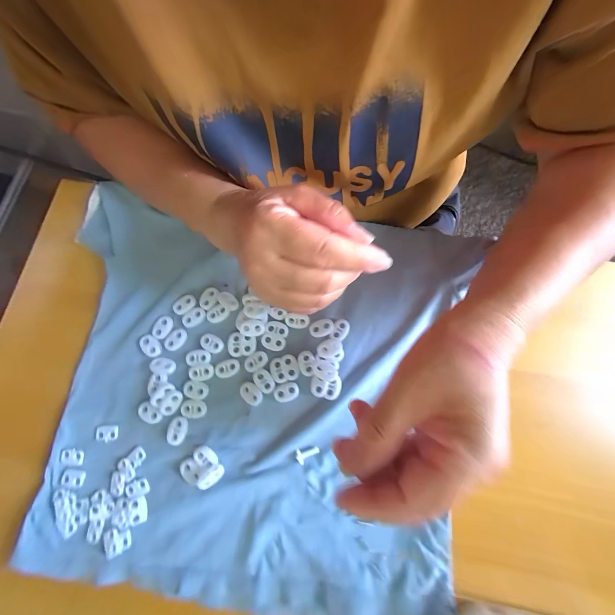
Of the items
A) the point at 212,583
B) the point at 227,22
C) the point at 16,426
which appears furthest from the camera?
the point at 16,426

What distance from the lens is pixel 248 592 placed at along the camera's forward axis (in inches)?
8.09

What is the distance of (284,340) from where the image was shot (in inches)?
9.53

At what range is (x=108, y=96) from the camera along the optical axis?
0.209m

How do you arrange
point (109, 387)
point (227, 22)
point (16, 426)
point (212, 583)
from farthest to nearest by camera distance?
point (16, 426)
point (109, 387)
point (212, 583)
point (227, 22)

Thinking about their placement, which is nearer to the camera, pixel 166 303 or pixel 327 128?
pixel 327 128

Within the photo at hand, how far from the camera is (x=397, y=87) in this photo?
0.517 feet

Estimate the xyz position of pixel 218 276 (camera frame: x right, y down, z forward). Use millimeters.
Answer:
(-87, -30, 259)

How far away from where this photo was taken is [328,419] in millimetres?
229

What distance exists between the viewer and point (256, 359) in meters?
0.238

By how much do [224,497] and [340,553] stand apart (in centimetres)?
10.3

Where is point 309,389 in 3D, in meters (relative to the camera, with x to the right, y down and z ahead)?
(0.002, 0.073, 0.234)

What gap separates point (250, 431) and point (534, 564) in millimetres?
300

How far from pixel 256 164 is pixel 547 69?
0.193 m

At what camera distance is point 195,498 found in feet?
0.714

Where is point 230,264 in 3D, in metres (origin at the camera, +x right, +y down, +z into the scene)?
(-0.076, -0.042, 0.259)

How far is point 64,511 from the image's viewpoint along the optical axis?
0.721ft

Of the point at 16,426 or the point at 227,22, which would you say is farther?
the point at 16,426

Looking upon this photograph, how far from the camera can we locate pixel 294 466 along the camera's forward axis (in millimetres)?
223

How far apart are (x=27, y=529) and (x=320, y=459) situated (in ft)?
0.798

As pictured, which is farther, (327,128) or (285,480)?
(285,480)

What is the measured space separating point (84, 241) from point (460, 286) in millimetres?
369

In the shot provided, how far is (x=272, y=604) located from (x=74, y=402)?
0.234m
